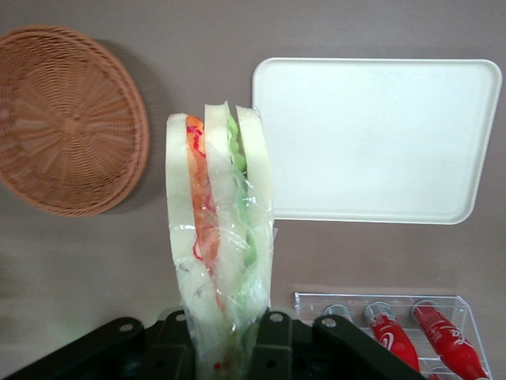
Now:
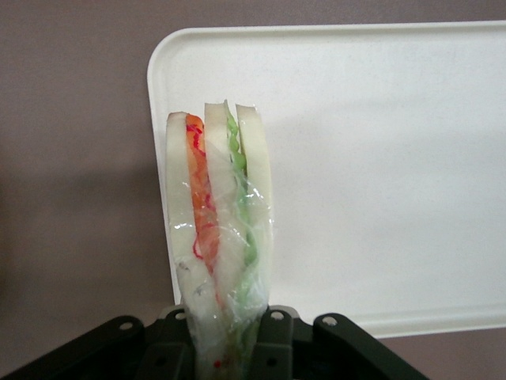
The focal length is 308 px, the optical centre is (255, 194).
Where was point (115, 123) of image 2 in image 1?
[234, 98]
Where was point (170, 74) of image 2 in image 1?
[263, 76]
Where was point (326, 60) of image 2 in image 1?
[337, 73]
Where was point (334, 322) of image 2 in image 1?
on the gripper
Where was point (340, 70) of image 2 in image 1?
[343, 78]
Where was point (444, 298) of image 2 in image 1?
[396, 206]
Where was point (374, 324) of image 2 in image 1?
[355, 216]
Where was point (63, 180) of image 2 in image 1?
hidden
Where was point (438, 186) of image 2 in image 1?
[393, 141]
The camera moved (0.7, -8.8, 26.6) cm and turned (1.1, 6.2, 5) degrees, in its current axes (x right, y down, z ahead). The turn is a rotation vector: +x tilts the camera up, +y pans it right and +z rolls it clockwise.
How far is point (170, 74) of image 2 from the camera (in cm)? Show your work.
In image 1: (263, 76)
Lens distortion: small
With the camera's turn undone = (263, 76) rotated by (-1.1, -6.2, -5) degrees = (220, 83)
Disparity in x = 220 − 170 = 50 px
Pixels from centre = 220 − 255 = -35 px
Depth = (focal length × move right − pixels from centre × move ahead) / disparity = (308 × 0.7 − (-35) × 26.6) / 50 = (215.6 − (-931)) / 50 = 1146.6 / 50 = 22.9 cm
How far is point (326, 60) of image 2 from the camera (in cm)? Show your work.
In image 1: (337, 73)
Lens distortion: small
With the camera's turn undone = (337, 73) rotated by (-1.1, -6.2, -5) degrees = (292, 77)
Disparity in x = 292 − 326 = -34 px
Pixels from centre = 292 − 255 = 37 px
Depth = (focal length × move right − pixels from centre × move ahead) / disparity = (308 × 0.7 − 37 × 26.6) / (-34) = (215.6 − 984.2) / (-34) = -768.6 / (-34) = 22.6 cm
